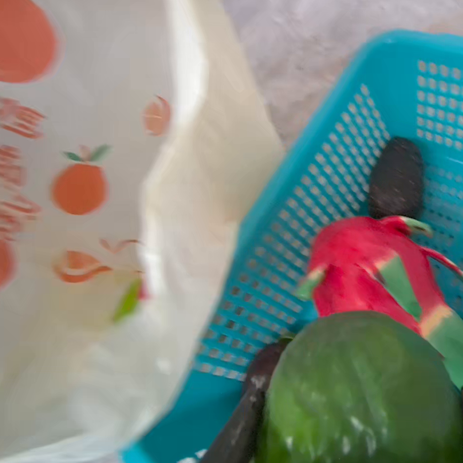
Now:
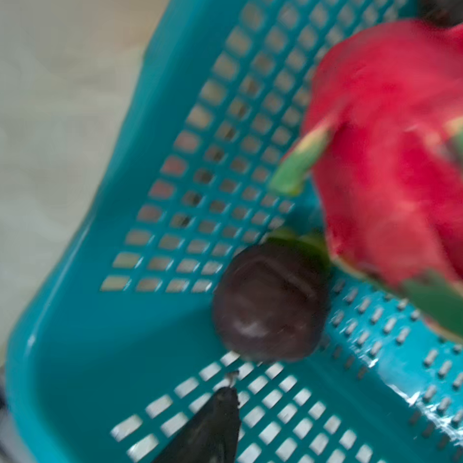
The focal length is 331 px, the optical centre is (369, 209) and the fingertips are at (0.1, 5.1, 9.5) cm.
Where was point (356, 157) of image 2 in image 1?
[337, 281]
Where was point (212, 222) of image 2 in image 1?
[246, 326]
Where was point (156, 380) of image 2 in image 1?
[200, 437]
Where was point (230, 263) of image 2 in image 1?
[254, 356]
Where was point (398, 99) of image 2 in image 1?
[355, 254]
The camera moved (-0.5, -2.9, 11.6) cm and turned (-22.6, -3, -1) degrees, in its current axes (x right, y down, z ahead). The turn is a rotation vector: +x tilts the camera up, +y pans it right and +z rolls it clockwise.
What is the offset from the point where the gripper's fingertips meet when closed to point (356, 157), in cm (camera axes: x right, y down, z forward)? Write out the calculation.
Same point in image 1: (337, 281)
Lens distortion: small, but non-square pixels can throw off triangulation
Estimated depth: about 10.2 cm
Right of the camera = (x - centre x) * depth / focal length = (356 - 369) * 10.2 / 331 = -0.4 cm
Down from the camera = (y - centre y) * depth / focal length = (157 - 209) * 10.2 / 331 = -1.6 cm
Offset = (right, down, depth) - fingertips = (-0.4, -1.6, 10.2) - (0.1, 5.1, 9.5) = (-0.5, -6.7, 0.7) cm
Between the fingers? no
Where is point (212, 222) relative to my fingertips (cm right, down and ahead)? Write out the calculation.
Same point in image 1: (246, 326)
Lens distortion: small
With the camera's turn undone = (246, 326) rotated by (22.6, 3, 1) degrees = (271, 188)
Shift in x = 271 - 212 = 59 px
Pixels from centre = 271 - 369 = -98 px
Depth = (focal length * move right - pixels from centre * move ahead) / shift = (331 * (-0.5) - (-98) * 11.6) / 59 = (-165.5 - (-1136.8)) / 59 = 971.3 / 59 = 16.5 cm
Right of the camera = (x - centre x) * depth / focal length = (212 - 369) * 16.5 / 331 = -7.8 cm
Down from the camera = (y - centre y) * depth / focal length = (222 - 209) * 16.5 / 331 = 0.6 cm
Offset = (right, down, depth) - fingertips = (-7.8, 0.6, 16.5) - (0.1, 5.1, 9.5) = (-7.9, -4.5, 7.0) cm
Between the fingers? no
